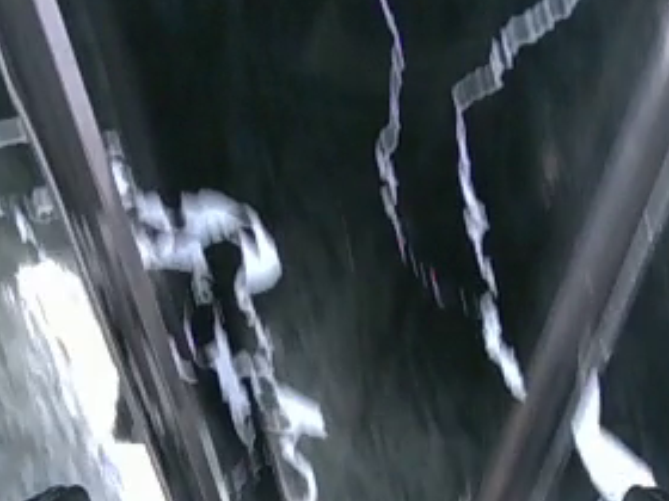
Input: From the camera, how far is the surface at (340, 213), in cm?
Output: 15
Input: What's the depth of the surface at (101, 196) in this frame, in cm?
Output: 15
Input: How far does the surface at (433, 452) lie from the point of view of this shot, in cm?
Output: 16
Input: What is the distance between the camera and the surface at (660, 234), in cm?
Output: 15
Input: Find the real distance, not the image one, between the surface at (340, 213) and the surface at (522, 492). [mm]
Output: 60
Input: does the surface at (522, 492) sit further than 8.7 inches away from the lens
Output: Nope
